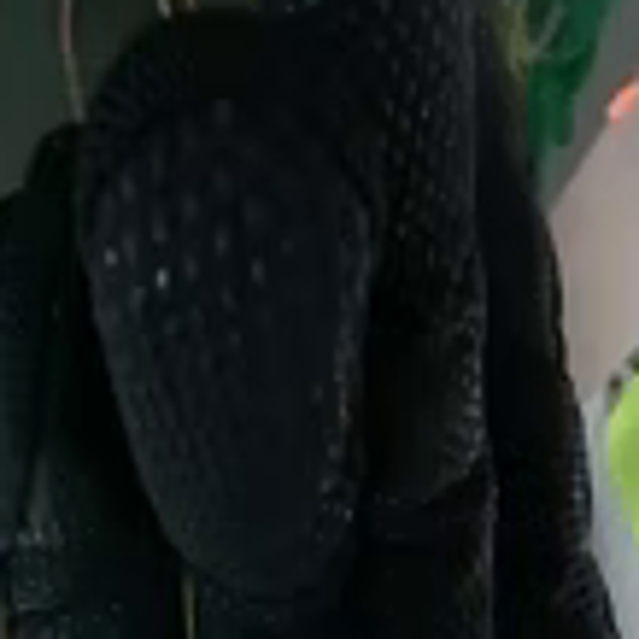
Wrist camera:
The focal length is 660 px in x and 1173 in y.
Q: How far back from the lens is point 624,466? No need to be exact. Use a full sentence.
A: Judging by eye, point 624,466 is 260 centimeters from the camera.
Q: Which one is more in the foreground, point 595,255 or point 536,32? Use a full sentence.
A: The nearer to the camera, of point 595,255 and point 536,32, is point 536,32.
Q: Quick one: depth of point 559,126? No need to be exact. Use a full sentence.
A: Judging by eye, point 559,126 is 19 centimeters from the camera.
